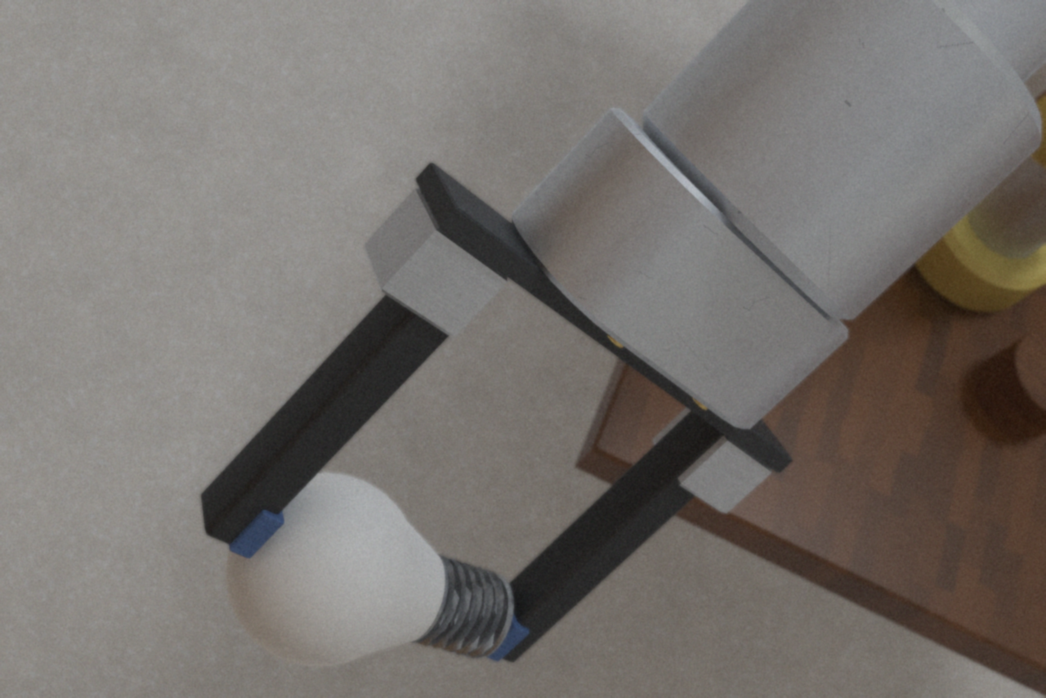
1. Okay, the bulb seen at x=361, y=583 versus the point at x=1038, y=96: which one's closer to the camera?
the bulb seen at x=361, y=583
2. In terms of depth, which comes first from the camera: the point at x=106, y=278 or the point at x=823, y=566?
the point at x=823, y=566
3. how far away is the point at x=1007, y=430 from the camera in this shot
0.573 m
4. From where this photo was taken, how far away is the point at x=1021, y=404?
0.555 m
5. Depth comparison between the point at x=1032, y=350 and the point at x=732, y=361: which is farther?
the point at x=1032, y=350
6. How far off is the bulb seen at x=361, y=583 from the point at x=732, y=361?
0.105 m
